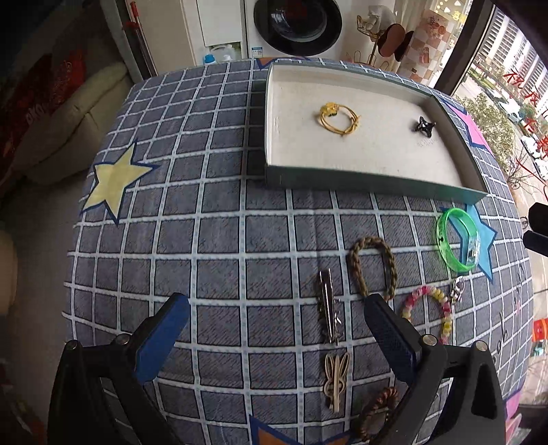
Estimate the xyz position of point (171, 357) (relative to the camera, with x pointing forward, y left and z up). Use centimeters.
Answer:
(14.5, 9.1, -10.7)

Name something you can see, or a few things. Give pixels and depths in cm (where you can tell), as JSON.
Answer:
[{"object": "green bangle", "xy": [457, 239]}, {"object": "sofa", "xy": [69, 119]}, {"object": "braided tan band", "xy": [373, 265]}, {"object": "small metallic charm", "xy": [457, 289]}, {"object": "washing machine", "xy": [298, 27]}, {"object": "shallow green-walled tray", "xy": [370, 181], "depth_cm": 17.7}]

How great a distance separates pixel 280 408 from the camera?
132mm

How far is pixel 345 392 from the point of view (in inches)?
5.36

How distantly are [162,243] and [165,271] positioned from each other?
0.027 metres

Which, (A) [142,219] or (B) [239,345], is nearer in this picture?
(B) [239,345]

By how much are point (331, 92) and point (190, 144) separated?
0.703 feet

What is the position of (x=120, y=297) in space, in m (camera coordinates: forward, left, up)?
(0.160, 0.154, -0.063)

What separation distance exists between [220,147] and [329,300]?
0.191 m

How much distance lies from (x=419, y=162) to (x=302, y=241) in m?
0.190

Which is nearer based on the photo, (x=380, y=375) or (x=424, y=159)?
(x=380, y=375)

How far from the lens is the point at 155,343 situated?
68 mm

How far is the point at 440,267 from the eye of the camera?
17.2 centimetres

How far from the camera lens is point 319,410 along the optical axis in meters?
0.131

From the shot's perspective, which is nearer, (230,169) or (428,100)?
(230,169)

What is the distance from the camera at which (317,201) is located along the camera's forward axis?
0.639ft

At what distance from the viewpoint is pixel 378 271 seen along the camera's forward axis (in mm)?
172

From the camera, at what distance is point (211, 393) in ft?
0.442
